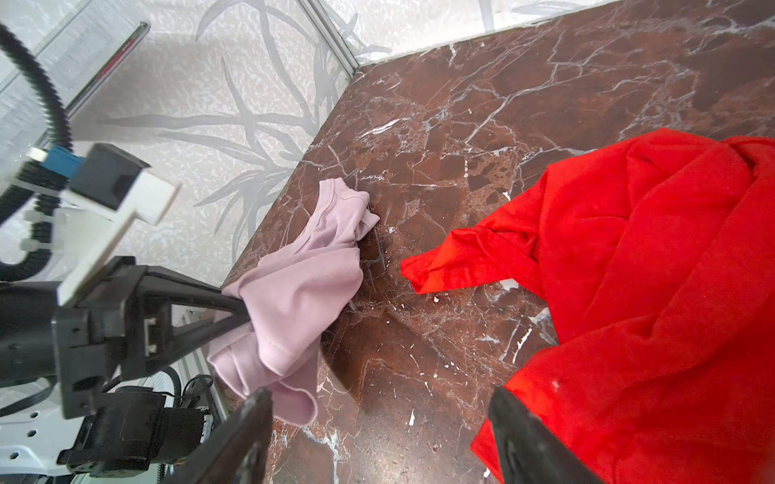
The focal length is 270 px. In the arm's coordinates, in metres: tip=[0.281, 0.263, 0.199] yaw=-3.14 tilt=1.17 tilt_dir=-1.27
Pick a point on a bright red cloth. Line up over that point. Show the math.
Bright red cloth: at (636, 237)
Spot straight below the gripper: (503, 425)
Gap right in the image ≈ 0.129 m
Gap up in the image ≈ 0.105 m
Image right, in the arm's axes = (cos(yaw), sin(yaw)) = (cos(-3.14), sin(-3.14)) = (-1.000, -0.002)
Image up, in the arm's axes = (-sin(yaw), cos(yaw)) = (0.002, -1.000)
Move = gap right × image right + gap up × image up = 0.129 × (-1.000, -0.002) + 0.105 × (0.002, -1.000) = (-0.129, -0.105) m
Target = tip + move = (0.281, 0.263) + (-0.129, -0.105) = (0.152, 0.158) m
Distance to move = √((-0.129)² + (-0.105)²) = 0.166 m
Already lined up (within 0.02 m)? 0.166 ≥ 0.02, so no
